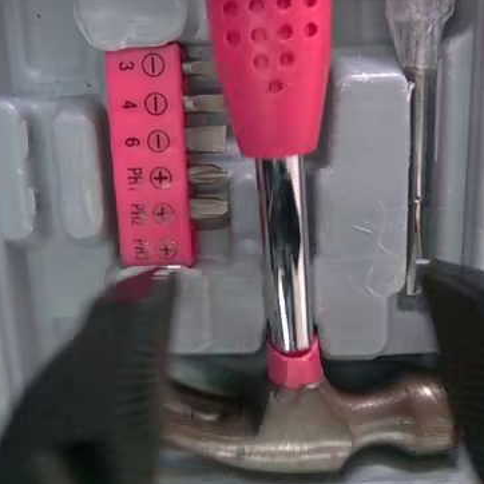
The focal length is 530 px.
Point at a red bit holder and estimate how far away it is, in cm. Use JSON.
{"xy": [145, 75], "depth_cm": 11.0}
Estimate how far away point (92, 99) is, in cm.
11.8
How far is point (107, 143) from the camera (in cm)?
11.7
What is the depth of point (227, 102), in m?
0.11
